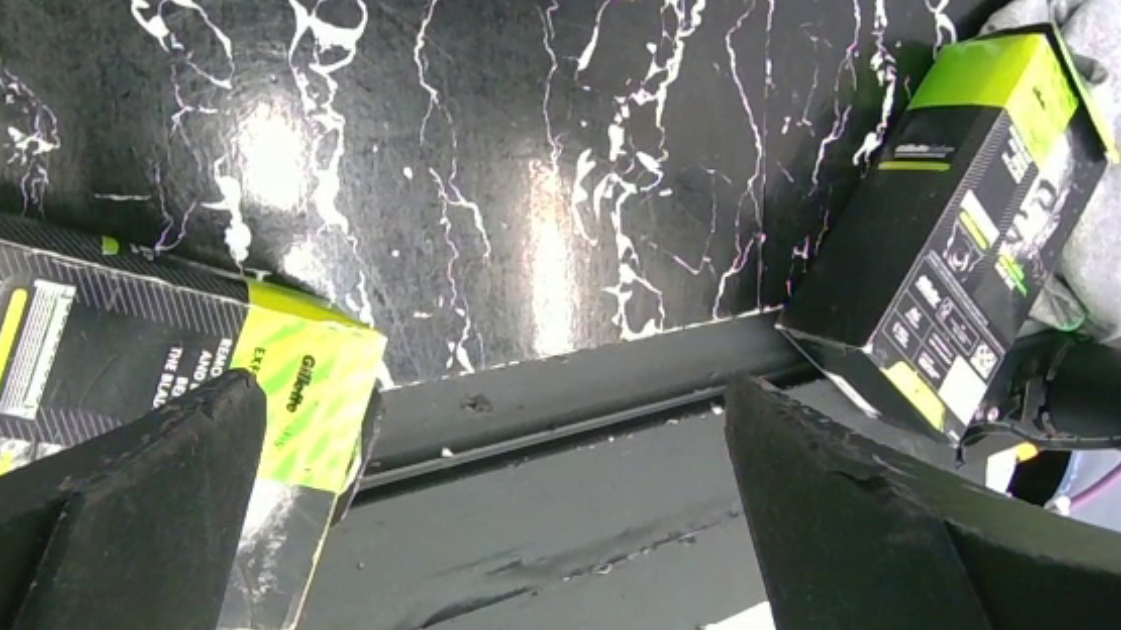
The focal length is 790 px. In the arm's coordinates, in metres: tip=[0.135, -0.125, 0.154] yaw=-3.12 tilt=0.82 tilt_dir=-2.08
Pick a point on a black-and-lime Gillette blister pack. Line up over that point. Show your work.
Black-and-lime Gillette blister pack: pixel (19, 338)
Going straight down, the gripper lands at: (303, 274)
Error right in the picture ≈ -0.084 m
Error up in the picture ≈ -0.002 m
Picture right, in the arm's axes = (cos(yaw), sin(yaw)) = (cos(-3.12), sin(-3.12)) = (-1.000, -0.022)
Picture up, in the arm's axes = (-sin(yaw), cos(yaw)) = (0.022, -1.000)
Move = error right * picture right + error up * picture up = -0.084 * (-1.000, -0.022) + (-0.002) * (0.022, -1.000) = (0.084, 0.004) m
New position = tip + move = (0.135, -0.125) + (0.084, 0.004) = (0.219, -0.121) m
Length of the move = sqrt(0.084^2 + 0.004^2) = 0.084 m
Lined up to begin with (within 0.02 m)? 0.084 >= 0.02, so no
